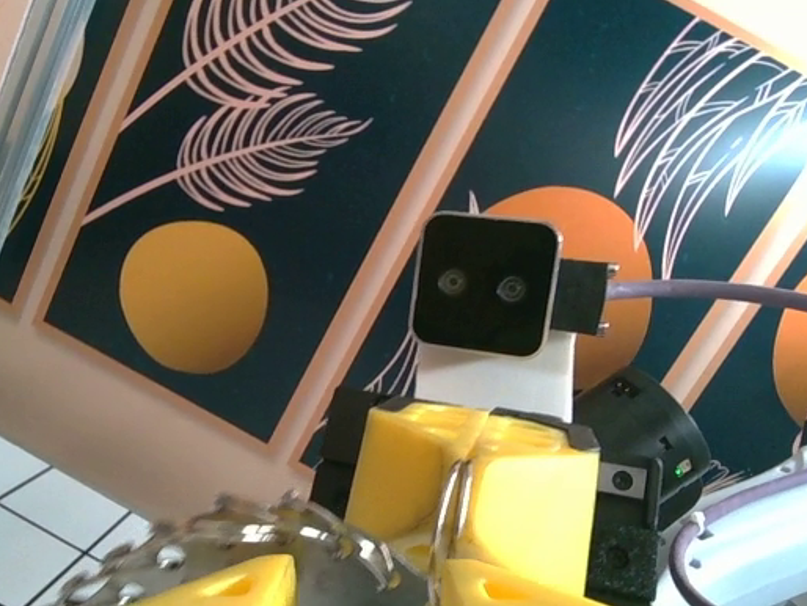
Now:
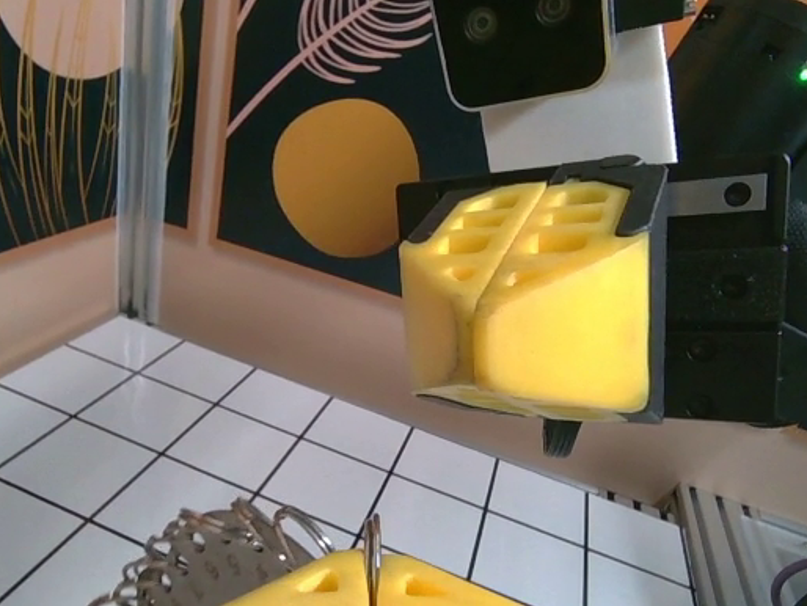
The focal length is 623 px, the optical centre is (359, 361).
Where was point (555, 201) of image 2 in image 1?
moved
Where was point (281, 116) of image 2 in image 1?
[143, 222]
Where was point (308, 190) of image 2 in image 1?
[154, 297]
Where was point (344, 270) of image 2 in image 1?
[172, 383]
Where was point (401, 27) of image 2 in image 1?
[278, 176]
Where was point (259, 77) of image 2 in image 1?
[130, 180]
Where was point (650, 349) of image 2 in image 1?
moved
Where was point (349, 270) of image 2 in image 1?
[177, 384]
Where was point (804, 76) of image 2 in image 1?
moved
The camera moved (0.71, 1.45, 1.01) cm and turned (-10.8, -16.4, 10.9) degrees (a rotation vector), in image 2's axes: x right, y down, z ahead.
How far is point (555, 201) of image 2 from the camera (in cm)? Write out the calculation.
Same point in image 1: it moved, so can't triangulate
Depth ≈ 13.9 cm
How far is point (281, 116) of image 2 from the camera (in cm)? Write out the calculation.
Same point in image 1: (143, 222)
Lens distortion: small
Corrected for the turn = (143, 222) rotated by (10.8, 16.4, -10.9) degrees = (290, 132)
Shift in y = 132 - 116 = 16 px
Pixels from centre = 132 - 361 = -229 px
Depth = (focal length × move down - pixels from centre × move ahead) / shift = (623 × 1.45 - (-229) × 1.01) / 16 = (903.35 - (-231.29)) / 16 = 1134.64 / 16 = 70.9 cm
